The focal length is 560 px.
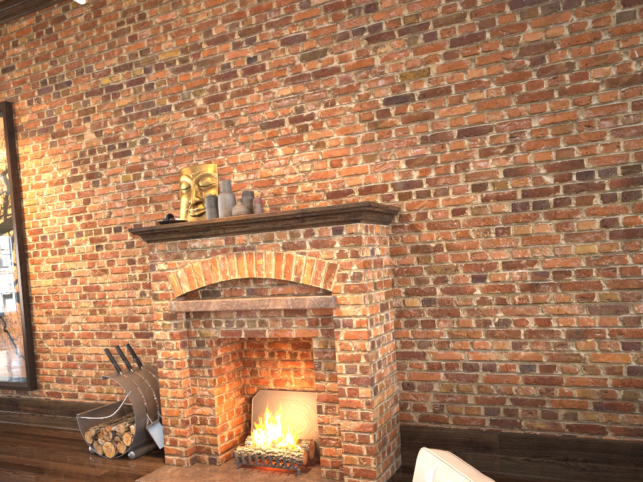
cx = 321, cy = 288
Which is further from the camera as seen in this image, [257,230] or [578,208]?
[257,230]

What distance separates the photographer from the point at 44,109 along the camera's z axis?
219 inches

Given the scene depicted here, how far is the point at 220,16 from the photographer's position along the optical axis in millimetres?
4580

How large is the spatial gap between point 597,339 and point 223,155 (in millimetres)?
3154

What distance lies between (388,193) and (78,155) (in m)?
3.19

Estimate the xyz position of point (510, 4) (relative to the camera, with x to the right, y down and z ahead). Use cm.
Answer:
(123, -184, 361)

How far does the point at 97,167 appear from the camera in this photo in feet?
17.4

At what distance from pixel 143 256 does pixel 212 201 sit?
108 centimetres

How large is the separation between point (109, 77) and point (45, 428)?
11.8 feet

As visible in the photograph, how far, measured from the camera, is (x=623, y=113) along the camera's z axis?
337 cm

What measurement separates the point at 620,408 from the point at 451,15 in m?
2.81

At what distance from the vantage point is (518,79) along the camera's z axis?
3620mm

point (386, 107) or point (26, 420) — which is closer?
point (386, 107)

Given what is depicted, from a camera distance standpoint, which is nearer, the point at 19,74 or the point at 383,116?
the point at 383,116

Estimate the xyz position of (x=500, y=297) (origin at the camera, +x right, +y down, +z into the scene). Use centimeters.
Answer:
(121, 6, 377)

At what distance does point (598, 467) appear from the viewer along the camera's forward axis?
3556 mm

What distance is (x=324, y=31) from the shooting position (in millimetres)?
4188

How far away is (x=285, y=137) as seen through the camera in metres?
4.39

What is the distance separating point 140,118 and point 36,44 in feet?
5.21

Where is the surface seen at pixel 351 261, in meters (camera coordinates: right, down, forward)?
(0.20, -0.18, 3.63)

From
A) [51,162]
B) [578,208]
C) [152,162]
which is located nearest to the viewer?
[578,208]

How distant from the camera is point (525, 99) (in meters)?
3.61

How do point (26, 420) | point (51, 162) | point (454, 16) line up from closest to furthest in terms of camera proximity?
point (454, 16), point (51, 162), point (26, 420)
